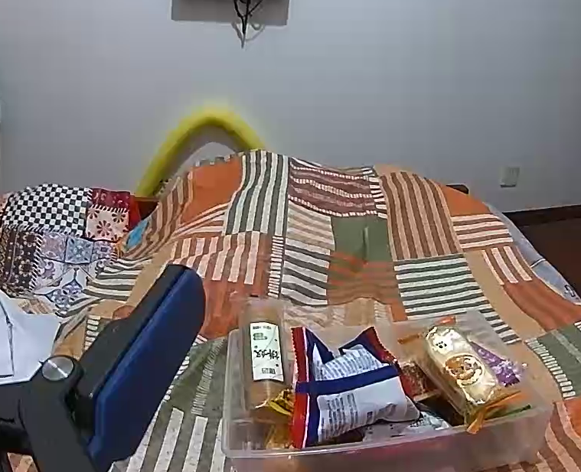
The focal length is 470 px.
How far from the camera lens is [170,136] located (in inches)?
65.30

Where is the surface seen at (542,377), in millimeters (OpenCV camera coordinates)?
(252, 163, 433)

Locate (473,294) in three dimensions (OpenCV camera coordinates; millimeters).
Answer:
(272, 97, 676)

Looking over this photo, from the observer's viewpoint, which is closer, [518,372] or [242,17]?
[518,372]

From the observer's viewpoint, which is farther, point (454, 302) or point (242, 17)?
point (242, 17)

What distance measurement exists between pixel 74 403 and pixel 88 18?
1.696 metres

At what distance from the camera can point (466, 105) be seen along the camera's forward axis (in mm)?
1742

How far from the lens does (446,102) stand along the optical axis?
5.672 feet

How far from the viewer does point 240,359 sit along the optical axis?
0.413m

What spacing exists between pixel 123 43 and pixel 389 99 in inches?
39.98

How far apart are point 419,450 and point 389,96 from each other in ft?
5.111

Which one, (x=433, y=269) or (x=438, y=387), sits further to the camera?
(x=433, y=269)

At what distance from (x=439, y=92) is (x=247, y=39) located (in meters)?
0.771

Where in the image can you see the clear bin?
[500,444]

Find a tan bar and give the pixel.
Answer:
[264, 356]

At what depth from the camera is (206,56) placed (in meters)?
1.552

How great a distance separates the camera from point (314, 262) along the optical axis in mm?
749

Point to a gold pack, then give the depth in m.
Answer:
(461, 368), 0.342 m

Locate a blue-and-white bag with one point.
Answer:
[350, 387]

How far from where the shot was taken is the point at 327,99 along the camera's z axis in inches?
65.87

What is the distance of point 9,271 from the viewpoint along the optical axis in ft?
3.110
